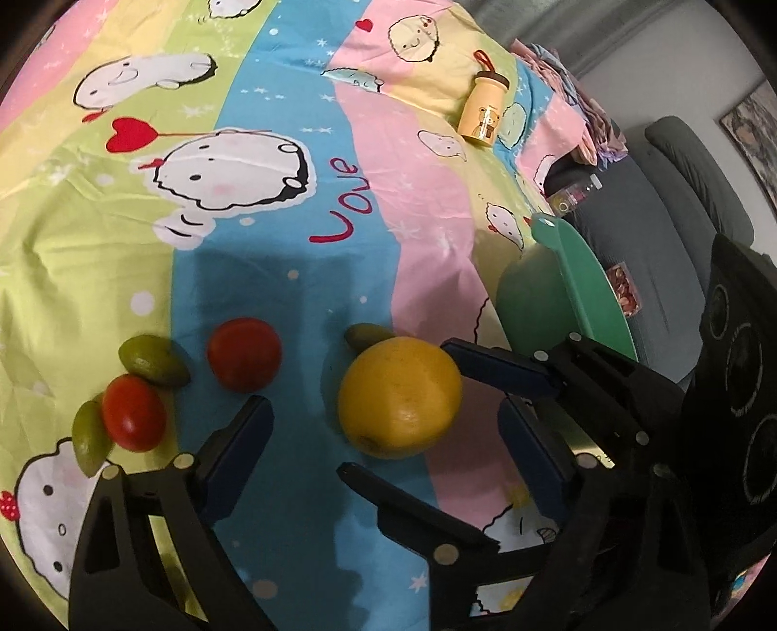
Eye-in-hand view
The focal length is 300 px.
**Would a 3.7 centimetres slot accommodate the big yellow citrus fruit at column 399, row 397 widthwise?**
no

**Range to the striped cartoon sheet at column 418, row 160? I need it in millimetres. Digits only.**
278

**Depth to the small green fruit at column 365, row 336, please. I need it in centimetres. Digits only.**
15.1

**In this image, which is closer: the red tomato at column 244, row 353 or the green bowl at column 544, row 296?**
red tomato

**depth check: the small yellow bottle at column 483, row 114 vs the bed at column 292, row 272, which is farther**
small yellow bottle

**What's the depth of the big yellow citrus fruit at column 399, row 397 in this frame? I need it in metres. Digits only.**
0.107

